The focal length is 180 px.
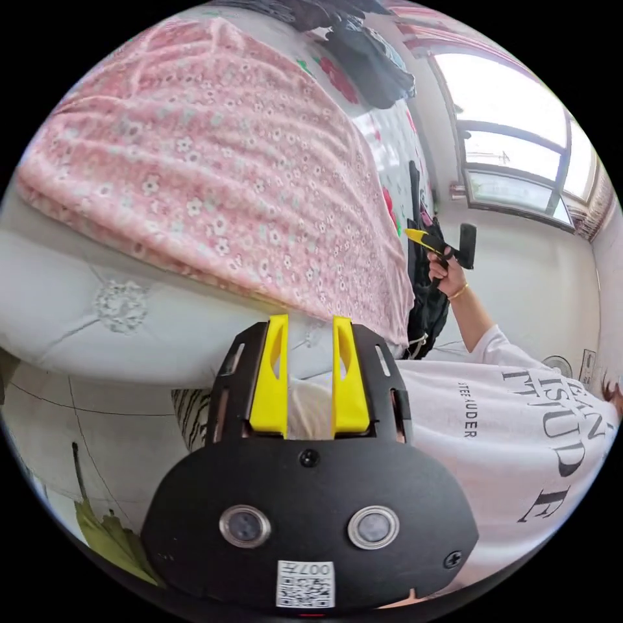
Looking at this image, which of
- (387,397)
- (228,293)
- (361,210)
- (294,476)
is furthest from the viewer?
(361,210)

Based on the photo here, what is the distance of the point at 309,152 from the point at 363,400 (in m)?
0.23

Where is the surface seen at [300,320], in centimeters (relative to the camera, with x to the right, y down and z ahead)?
(-1.5, 0.4, 18.6)

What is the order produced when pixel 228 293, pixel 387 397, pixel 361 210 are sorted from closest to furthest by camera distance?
pixel 387 397
pixel 228 293
pixel 361 210

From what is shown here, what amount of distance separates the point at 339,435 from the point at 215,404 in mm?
52

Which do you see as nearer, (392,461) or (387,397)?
(392,461)

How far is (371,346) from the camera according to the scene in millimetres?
96

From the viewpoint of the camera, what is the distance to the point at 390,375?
0.08 meters

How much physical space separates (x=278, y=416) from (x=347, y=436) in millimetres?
28

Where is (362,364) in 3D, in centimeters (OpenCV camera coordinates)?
(2.3, 2.3, 8.6)

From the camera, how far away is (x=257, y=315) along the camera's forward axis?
0.14 metres

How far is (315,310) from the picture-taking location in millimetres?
190

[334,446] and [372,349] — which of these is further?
[372,349]

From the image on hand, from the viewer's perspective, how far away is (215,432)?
0.06 m

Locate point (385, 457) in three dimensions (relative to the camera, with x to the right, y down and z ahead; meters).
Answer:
(0.022, 0.044, 0.045)

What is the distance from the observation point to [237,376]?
7.7 centimetres

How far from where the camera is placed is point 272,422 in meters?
0.06

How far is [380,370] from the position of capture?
8.3 centimetres

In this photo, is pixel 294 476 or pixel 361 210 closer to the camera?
pixel 294 476

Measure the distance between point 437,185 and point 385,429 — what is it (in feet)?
8.71

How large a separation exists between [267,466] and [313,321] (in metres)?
0.17

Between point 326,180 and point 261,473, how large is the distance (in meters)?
0.25

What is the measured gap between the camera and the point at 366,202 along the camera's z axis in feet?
0.83
